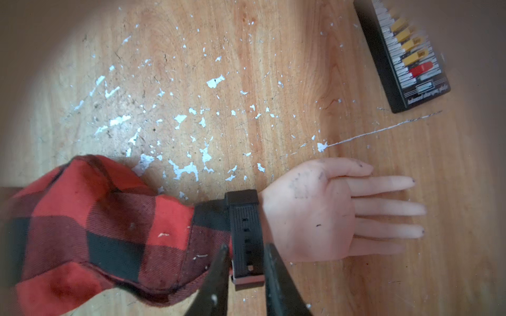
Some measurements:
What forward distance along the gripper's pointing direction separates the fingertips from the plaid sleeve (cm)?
Around 1.9 centimeters forward.

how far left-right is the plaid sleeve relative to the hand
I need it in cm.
10.1 centimeters left or so.

